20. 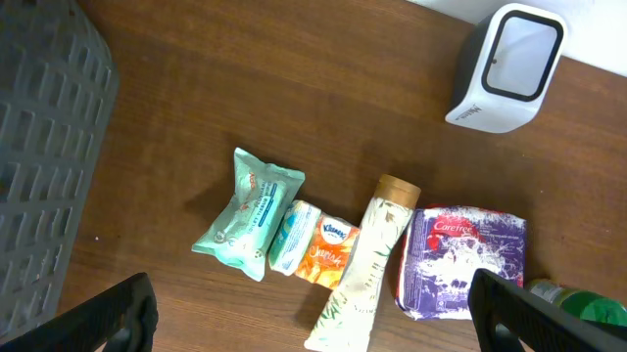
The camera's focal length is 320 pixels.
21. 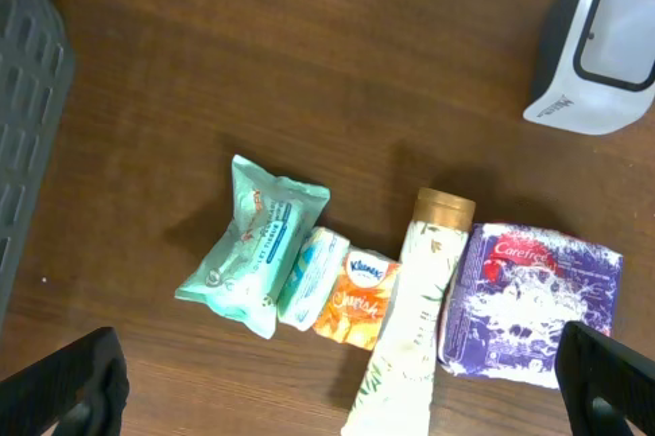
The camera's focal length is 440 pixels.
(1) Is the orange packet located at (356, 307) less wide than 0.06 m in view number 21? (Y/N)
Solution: Y
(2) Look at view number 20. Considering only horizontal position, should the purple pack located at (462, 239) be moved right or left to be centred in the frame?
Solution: left
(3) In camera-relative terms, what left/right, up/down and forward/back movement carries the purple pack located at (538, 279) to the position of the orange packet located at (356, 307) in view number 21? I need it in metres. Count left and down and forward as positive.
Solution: [+0.140, +0.024, +0.012]
